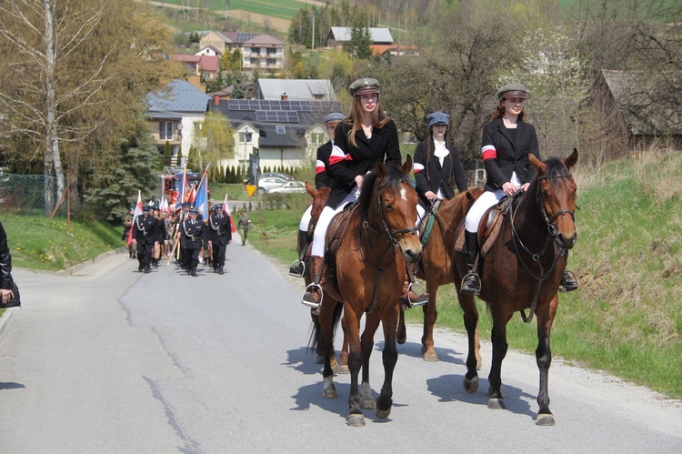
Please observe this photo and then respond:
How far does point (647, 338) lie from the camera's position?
36.8ft

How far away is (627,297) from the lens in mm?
12867

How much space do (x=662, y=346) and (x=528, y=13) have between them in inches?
1670

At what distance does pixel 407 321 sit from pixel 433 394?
21.4 ft

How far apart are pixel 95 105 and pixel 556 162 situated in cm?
3431

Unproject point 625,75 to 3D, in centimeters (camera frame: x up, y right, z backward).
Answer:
(580, 1092, -3250)

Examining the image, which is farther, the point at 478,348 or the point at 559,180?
the point at 478,348

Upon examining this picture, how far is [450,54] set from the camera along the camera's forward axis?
1857 inches

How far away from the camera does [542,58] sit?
133ft

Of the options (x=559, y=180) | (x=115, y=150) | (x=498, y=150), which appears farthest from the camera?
(x=115, y=150)

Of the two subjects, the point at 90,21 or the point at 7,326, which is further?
the point at 90,21

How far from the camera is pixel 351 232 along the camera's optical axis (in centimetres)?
785

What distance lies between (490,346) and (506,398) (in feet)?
12.1

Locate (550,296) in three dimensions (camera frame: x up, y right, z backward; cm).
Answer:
(-65, 198, -798)

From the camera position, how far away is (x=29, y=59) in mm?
37750

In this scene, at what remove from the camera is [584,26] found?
152 ft

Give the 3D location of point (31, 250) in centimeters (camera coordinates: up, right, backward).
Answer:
(-80, -1051, -2870)

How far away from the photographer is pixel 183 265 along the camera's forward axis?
3075cm

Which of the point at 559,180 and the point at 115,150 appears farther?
the point at 115,150

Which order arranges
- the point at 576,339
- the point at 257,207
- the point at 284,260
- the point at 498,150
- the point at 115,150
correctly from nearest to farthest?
the point at 498,150
the point at 576,339
the point at 284,260
the point at 115,150
the point at 257,207

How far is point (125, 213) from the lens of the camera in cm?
5041

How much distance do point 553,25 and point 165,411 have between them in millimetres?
41793

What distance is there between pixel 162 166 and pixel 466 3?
34.3m
